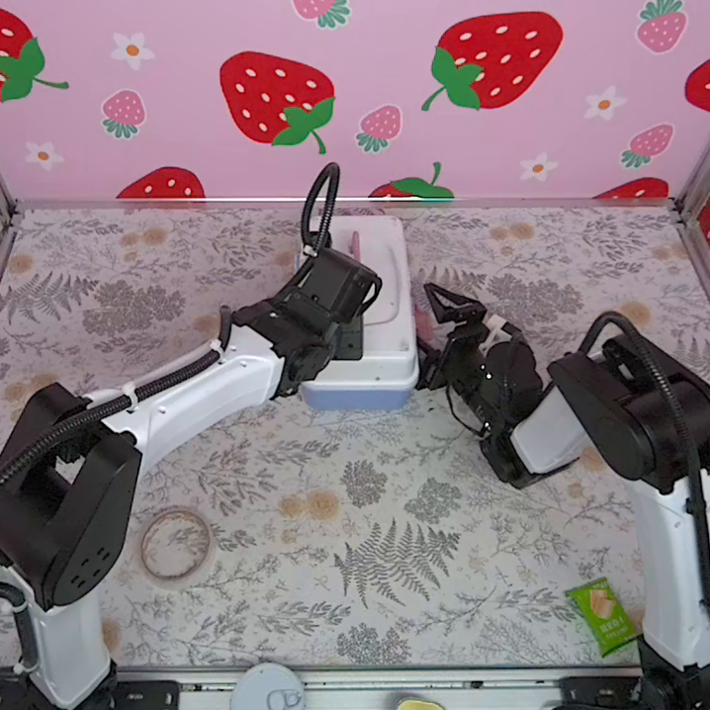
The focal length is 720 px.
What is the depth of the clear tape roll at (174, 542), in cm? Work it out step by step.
Opposite edges: (174, 505), (174, 578)
Real span ≈ 8.3 cm
Span in pixels = 578 − 505 = 73 px
Depth = focal length × real span / span in pixels = 720 × 8.3 / 73 = 81.9 cm
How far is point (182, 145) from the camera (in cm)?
119.3
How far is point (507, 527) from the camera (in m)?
0.89
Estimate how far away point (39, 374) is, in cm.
103.5
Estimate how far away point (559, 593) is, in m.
0.84
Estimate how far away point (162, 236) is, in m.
1.20
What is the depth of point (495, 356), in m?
0.84
